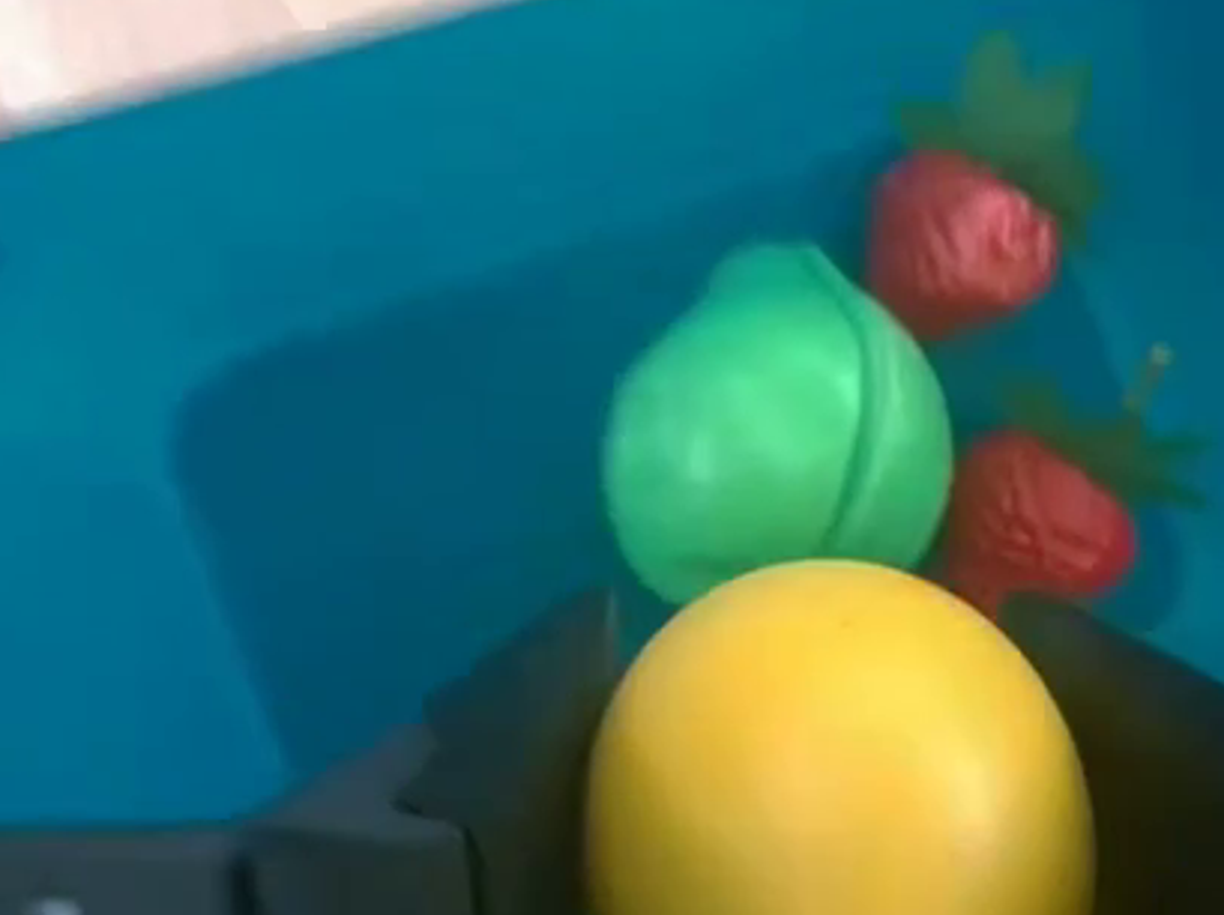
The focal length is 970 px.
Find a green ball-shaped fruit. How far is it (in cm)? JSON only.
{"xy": [773, 450], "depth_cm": 12.6}
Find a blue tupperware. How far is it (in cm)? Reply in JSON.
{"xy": [22, 408], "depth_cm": 12.2}
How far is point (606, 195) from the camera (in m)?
0.167
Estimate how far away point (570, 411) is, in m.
0.170
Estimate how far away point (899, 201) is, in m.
0.155
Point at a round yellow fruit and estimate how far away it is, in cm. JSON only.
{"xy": [836, 781], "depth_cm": 7.2}
